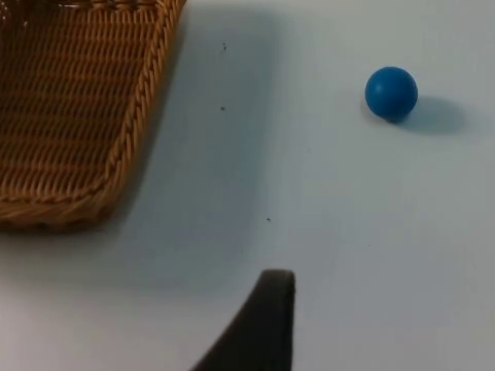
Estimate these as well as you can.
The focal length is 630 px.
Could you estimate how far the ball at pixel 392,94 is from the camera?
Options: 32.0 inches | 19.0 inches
19.0 inches
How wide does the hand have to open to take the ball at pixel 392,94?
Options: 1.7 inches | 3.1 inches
1.7 inches
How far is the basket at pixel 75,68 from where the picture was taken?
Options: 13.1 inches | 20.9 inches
20.9 inches
